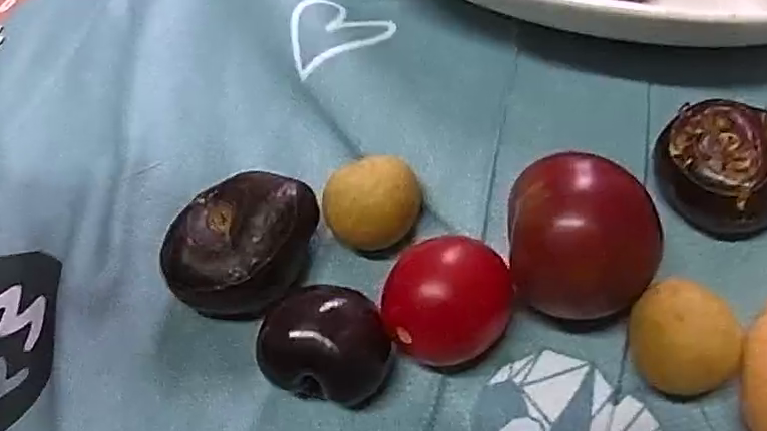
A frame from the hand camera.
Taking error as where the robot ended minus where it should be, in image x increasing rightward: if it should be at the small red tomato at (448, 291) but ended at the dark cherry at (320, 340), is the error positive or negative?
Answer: Negative.
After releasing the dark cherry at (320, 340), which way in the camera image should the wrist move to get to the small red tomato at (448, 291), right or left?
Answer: Right.
